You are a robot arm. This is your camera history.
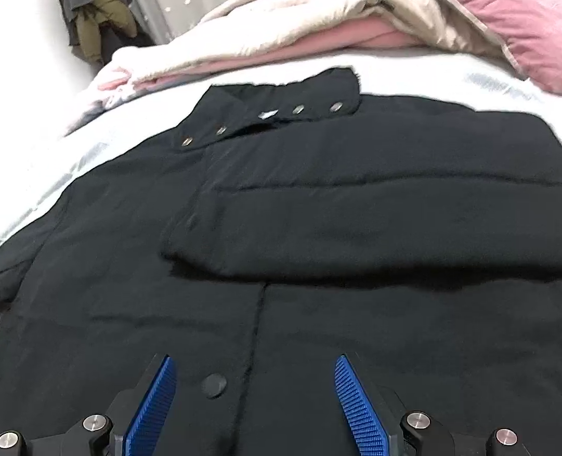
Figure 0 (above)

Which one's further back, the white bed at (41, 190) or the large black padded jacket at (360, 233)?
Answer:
The white bed.
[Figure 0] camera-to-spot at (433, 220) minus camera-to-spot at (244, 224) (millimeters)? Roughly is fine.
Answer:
Close to -37 mm.
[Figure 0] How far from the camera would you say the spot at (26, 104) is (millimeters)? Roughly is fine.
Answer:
1212 mm or so.
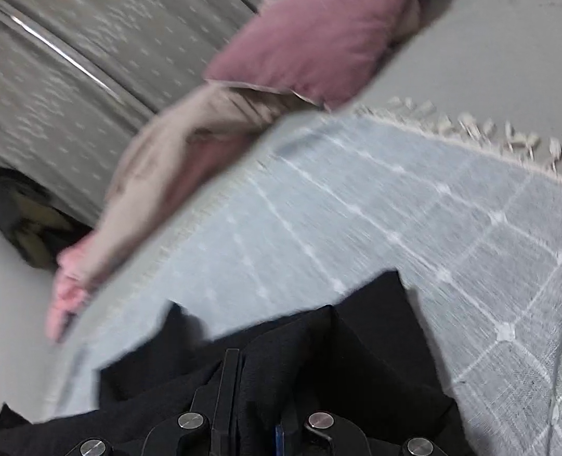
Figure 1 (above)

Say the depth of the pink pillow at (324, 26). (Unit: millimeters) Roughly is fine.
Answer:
Looks like 569 mm.
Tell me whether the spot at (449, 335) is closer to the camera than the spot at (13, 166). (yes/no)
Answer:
Yes
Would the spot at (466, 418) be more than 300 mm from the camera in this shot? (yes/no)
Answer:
No
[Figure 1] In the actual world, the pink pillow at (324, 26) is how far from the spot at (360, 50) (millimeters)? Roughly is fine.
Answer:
That's roughly 96 mm.
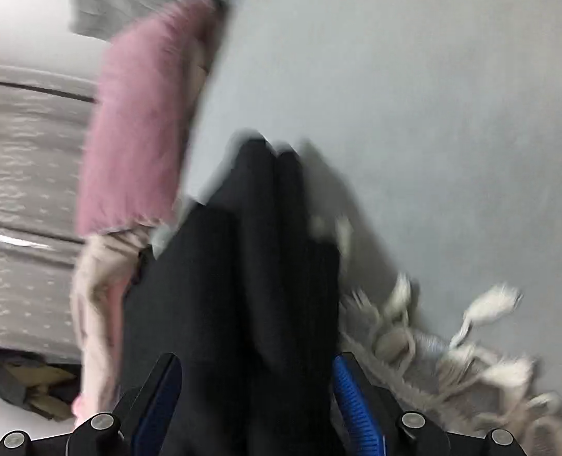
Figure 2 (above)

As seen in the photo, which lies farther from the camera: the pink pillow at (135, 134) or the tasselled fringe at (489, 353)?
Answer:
The pink pillow is more distant.
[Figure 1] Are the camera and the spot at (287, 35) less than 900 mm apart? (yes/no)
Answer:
Yes
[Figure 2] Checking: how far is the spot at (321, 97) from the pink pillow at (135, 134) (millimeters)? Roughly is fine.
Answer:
Around 542 mm.
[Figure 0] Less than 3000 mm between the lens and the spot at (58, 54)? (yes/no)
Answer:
Yes
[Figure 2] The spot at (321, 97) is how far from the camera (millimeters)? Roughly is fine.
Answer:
Its depth is about 241 mm.
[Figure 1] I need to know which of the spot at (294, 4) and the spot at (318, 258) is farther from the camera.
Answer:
The spot at (294, 4) is more distant.
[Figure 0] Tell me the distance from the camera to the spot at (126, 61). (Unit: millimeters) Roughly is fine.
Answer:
812 mm or so.
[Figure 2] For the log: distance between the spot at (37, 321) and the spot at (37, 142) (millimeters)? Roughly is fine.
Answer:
It comes to 1372 mm.
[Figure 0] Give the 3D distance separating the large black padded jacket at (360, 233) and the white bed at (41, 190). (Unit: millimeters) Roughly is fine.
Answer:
I'd say 622 mm.
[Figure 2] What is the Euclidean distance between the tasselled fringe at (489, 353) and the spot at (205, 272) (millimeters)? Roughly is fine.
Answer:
Best guess: 124 mm.
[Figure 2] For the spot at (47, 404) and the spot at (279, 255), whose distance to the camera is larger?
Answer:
The spot at (47, 404), I'd say.
